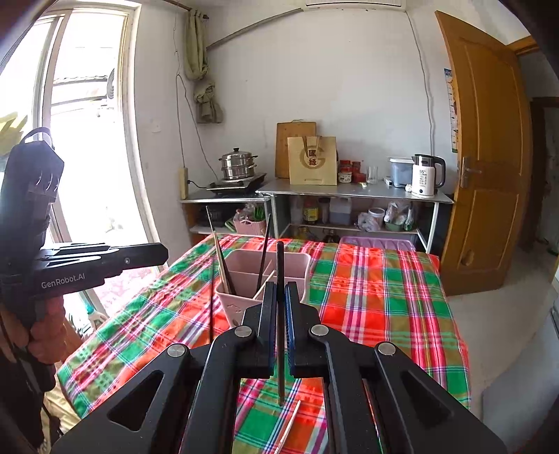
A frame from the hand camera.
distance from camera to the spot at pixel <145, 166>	119.3cm
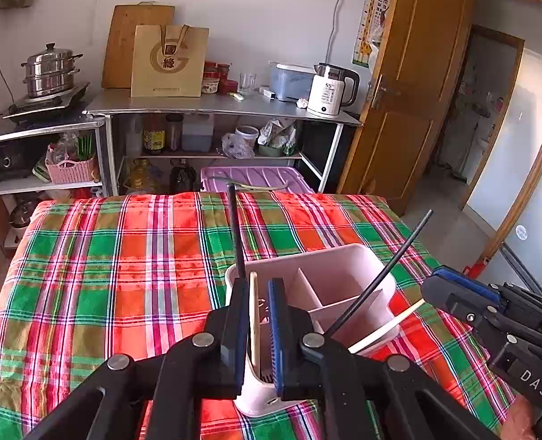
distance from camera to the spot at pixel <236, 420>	22.3cm
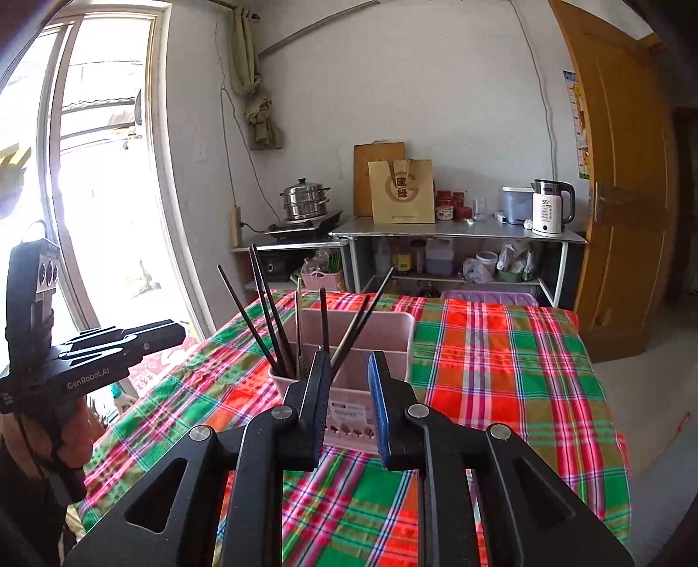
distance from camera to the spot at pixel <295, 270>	154.3cm
